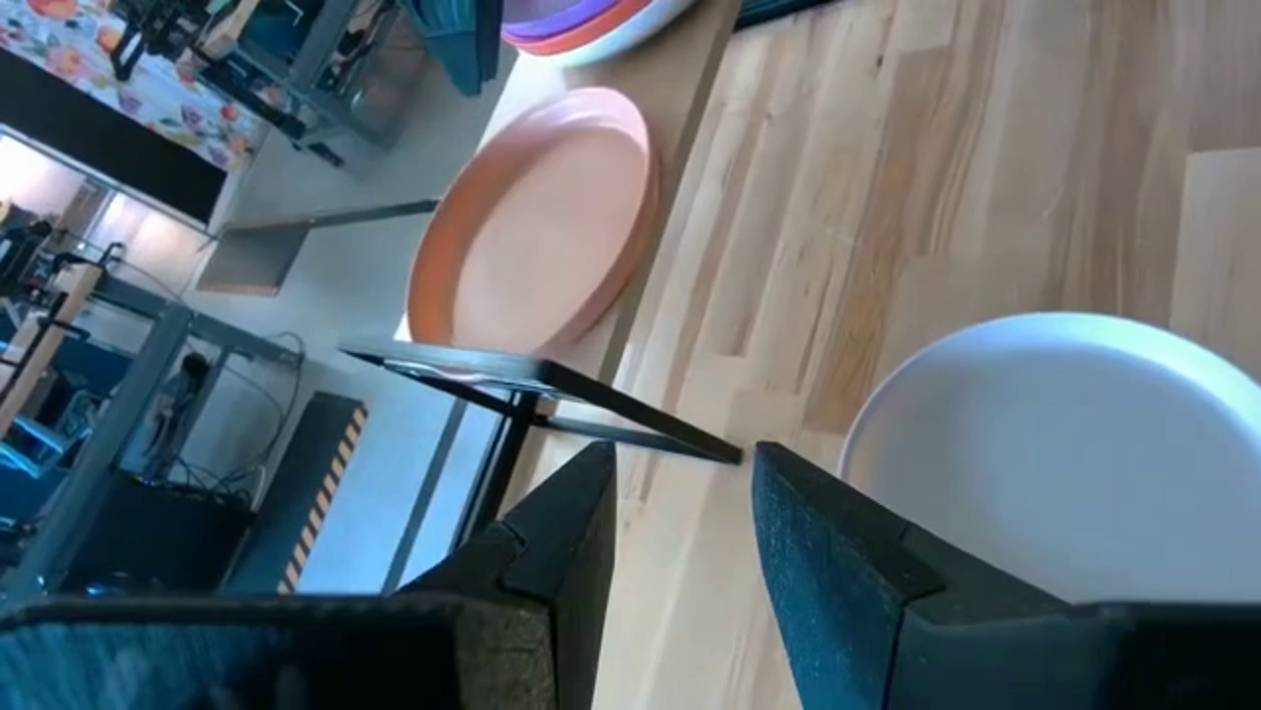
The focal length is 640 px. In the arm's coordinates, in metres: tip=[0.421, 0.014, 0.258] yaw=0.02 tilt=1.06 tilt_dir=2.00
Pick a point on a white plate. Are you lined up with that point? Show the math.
White plate: pixel (1057, 436)
Spot straight below the gripper: (996, 657)
Error right in the image ≈ 0.055 m
Error up in the image ≈ 0.093 m
Image right, in the arm's axes = (cos(yaw), sin(yaw)) = (cos(0.02), sin(0.02)) = (1.000, 0.020)
Image up, in the arm's axes = (-sin(yaw), cos(yaw)) = (-0.020, 1.000)
Move = error right × image right + error up × image up = 0.055 × (1.000, 0.020) + 0.093 × (-0.020, 1.000) = (0.053, 0.094) m
Target = tip + move = (0.421, 0.014) + (0.053, 0.094) = (0.474, 0.108) m
Length of the move = √(0.053² + 0.094²) = 0.108 m
Lined up (within 0.02 m)? 0.108 ≥ 0.02, so no
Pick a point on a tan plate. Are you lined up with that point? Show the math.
Tan plate: pixel (532, 247)
Spot straight below the gripper: (996, 657)
Error right in the image ≈ -0.161 m
Error up in the image ≈ 0.219 m
Image right, in the arm's axes = (cos(yaw), sin(yaw)) = (cos(0.02), sin(0.02)) = (1.000, 0.020)
Image up, in the arm's axes = (-sin(yaw), cos(yaw)) = (-0.020, 1.000)
Move = error right × image right + error up × image up = -0.161 × (1.000, 0.020) + 0.219 × (-0.020, 1.000) = (-0.165, 0.216) m
Target = tip + move = (0.421, 0.014) + (-0.165, 0.216) = (0.256, 0.230) m
Length of the move = √((-0.165)² + 0.216²) = 0.272 m
Lined up (within 0.02 m)? 0.272 ≥ 0.02, so no
